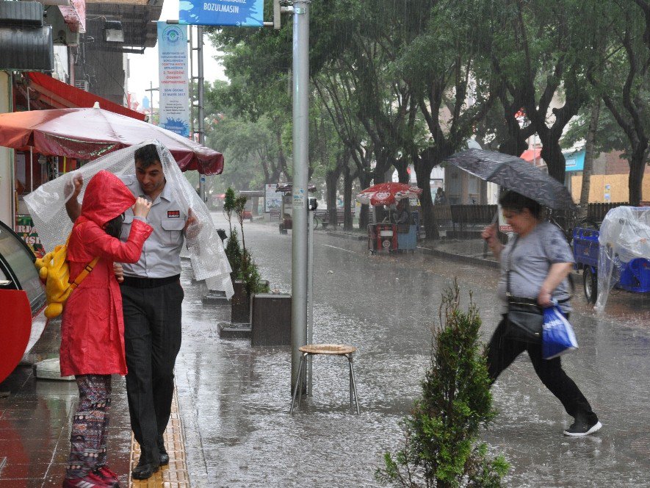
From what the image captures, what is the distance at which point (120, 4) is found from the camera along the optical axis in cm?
2403

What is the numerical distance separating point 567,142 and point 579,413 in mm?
34178

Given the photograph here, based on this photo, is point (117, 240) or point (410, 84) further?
point (410, 84)

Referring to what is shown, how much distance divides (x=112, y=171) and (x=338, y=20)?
20.0 m

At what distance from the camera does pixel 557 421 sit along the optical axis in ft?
21.8

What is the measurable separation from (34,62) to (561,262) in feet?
19.0

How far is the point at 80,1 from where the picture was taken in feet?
46.1

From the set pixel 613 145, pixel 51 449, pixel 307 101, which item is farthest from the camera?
pixel 613 145

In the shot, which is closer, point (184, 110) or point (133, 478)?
point (133, 478)

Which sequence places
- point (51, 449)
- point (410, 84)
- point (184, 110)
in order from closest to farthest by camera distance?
1. point (51, 449)
2. point (184, 110)
3. point (410, 84)

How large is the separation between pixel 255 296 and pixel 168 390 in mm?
4539

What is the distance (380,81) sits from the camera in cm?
3257

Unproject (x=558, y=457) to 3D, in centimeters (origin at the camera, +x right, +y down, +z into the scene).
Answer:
(149, 137, 571)

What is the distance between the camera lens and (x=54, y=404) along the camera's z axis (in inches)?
264

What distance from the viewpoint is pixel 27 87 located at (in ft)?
39.2

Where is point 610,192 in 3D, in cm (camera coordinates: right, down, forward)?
(1480, -268, 4627)

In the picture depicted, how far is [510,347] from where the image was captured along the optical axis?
20.5ft

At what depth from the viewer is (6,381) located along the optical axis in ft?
24.6

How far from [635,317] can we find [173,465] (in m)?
8.84

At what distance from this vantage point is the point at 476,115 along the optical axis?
29.1 metres

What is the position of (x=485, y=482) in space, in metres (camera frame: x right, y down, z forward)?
(0.72, 1.06, 3.97)

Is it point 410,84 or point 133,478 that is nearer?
point 133,478

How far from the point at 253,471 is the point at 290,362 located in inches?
140
